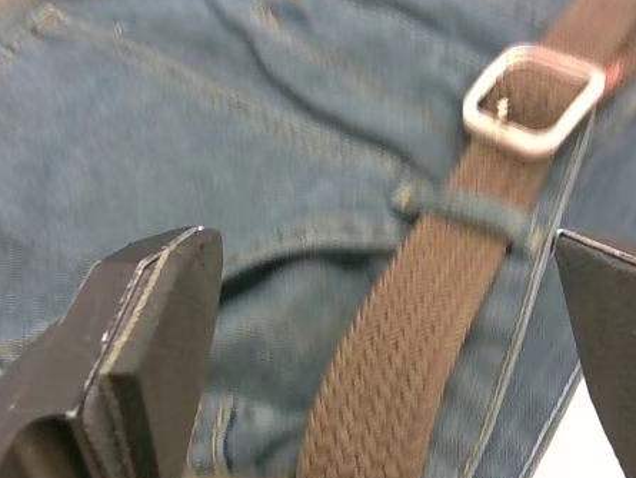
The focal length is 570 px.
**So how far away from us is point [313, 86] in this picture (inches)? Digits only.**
9.8

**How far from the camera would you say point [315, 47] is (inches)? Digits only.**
10.4

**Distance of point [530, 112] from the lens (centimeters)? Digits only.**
21.9

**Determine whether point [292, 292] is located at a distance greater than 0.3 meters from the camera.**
no

